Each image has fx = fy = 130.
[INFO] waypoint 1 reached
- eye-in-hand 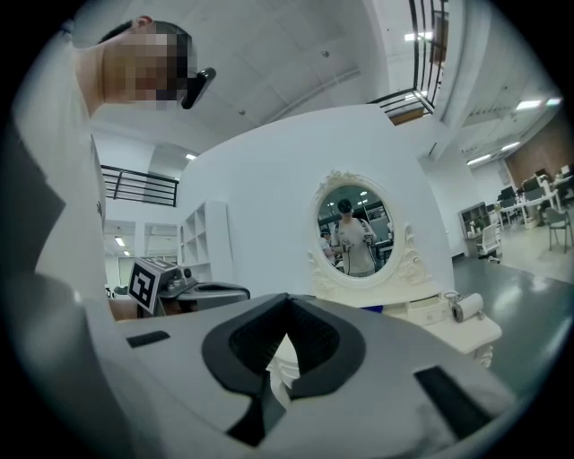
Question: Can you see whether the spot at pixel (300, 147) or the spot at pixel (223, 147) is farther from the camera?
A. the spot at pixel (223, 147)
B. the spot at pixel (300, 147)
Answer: A

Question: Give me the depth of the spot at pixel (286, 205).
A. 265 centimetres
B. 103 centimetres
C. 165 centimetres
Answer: B

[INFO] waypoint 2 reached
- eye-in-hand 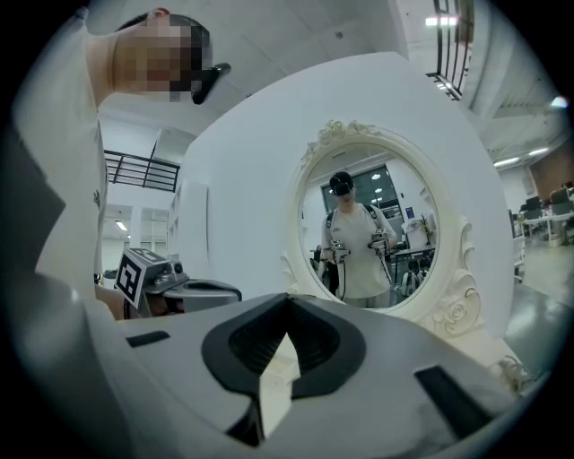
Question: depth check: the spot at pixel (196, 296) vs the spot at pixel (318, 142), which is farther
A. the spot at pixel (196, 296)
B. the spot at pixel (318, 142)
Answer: B

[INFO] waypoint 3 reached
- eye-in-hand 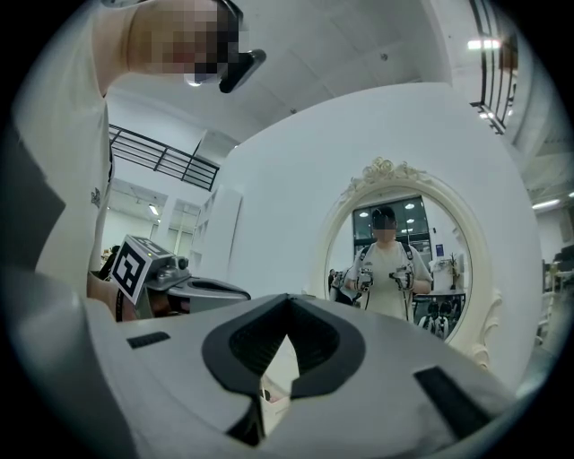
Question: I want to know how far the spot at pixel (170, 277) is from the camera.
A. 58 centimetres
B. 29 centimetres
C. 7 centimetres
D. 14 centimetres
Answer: D

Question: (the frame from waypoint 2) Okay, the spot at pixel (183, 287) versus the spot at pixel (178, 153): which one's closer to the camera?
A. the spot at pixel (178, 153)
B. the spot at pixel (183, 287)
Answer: B

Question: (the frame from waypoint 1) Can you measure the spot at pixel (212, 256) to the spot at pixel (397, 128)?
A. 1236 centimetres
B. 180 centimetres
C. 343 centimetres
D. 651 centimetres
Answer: B

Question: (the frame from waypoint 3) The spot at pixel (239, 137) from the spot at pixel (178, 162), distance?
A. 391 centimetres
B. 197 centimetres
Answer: B

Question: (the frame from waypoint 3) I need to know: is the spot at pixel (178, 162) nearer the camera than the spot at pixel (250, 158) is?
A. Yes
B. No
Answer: B

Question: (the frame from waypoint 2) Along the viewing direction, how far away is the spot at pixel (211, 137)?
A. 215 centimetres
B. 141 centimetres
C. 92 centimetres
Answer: B

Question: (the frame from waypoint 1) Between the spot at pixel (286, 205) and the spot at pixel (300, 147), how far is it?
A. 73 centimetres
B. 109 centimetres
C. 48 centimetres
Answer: C

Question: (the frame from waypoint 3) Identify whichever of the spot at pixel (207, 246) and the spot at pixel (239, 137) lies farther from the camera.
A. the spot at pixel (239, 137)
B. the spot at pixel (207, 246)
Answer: A

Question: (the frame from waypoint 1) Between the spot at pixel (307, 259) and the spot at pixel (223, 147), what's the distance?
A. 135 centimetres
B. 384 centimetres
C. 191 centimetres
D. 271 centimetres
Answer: C

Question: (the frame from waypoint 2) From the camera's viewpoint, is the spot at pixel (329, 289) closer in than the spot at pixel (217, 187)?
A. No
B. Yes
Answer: B

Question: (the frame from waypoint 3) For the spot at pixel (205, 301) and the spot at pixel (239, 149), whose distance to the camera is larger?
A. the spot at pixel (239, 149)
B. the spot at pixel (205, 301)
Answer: A

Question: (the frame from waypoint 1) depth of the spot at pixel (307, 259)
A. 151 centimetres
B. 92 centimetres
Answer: B

